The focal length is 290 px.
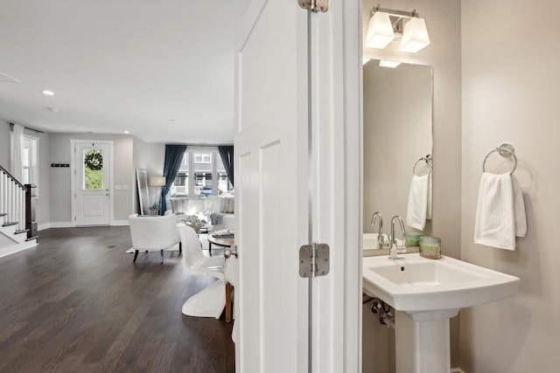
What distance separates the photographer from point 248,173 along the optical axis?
1.23m

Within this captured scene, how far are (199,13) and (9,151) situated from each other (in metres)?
6.19

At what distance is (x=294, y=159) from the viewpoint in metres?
0.76

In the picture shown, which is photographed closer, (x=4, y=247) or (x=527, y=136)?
(x=527, y=136)

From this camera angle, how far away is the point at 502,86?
1.49m

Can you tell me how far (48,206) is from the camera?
7.32m

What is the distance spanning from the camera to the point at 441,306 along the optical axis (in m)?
1.08

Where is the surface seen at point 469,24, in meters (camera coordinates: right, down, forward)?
(1.11, -0.94, 1.67)

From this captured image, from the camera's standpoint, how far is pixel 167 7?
211 cm

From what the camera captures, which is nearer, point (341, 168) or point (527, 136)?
point (341, 168)

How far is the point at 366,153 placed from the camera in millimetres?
1614

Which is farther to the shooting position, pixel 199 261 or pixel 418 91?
pixel 199 261

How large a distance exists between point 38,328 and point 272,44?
9.70 ft

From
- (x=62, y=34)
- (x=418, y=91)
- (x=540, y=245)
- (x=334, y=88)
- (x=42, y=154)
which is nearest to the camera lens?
(x=334, y=88)

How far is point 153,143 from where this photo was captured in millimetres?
9180

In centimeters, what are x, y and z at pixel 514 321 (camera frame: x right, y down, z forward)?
(120, 69, 146)

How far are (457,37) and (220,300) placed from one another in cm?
282

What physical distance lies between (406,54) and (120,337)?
284 centimetres

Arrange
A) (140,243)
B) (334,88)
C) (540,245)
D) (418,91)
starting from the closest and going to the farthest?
(334,88)
(540,245)
(418,91)
(140,243)

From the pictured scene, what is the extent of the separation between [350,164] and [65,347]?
100 inches

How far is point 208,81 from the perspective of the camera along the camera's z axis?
12.0 ft

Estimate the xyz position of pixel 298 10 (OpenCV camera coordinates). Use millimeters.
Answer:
(49, -458, 746)

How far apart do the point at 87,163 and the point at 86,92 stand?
14.2ft
